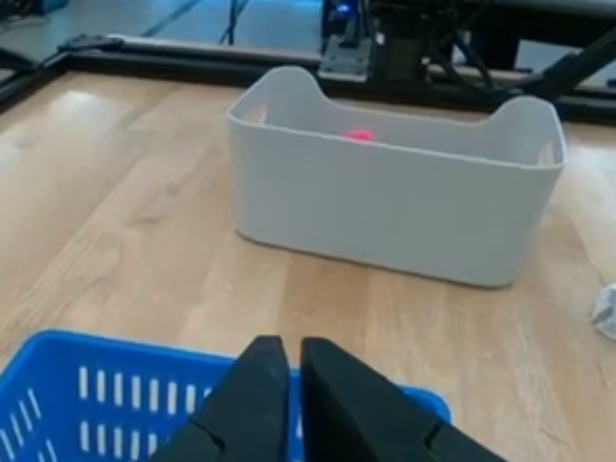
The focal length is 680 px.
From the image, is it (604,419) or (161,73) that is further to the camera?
(161,73)

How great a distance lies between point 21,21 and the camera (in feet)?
11.836

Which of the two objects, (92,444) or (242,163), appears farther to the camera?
(242,163)

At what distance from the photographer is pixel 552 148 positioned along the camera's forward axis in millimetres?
434

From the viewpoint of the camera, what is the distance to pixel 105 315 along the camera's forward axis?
1.193 ft

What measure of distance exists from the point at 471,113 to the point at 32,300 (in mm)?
509

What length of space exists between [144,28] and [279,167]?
3.230 meters

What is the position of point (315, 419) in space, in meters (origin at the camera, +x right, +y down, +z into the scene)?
(0.001, 0.026, 0.092)

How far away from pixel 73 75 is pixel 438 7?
39.9cm

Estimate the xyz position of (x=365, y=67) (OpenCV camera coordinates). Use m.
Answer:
(0.061, -0.183, 0.772)

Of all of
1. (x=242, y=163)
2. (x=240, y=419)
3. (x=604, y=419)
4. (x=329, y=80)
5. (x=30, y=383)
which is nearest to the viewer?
(x=240, y=419)

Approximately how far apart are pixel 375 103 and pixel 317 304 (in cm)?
39.2

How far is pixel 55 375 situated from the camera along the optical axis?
0.254 meters

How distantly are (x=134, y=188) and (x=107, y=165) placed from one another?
5.1 cm

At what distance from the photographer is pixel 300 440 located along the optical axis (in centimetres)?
25.7

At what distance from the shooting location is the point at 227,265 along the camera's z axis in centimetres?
42.3

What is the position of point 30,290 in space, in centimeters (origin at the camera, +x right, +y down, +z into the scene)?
(-16.2, 3.5, 37.6)

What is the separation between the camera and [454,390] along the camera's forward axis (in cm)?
34.2

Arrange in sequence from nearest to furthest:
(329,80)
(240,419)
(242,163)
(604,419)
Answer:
(240,419)
(604,419)
(242,163)
(329,80)

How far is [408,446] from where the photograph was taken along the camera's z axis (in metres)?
0.071

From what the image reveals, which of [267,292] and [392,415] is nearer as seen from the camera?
[392,415]

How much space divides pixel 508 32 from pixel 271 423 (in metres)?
1.069

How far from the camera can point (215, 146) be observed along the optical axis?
593mm
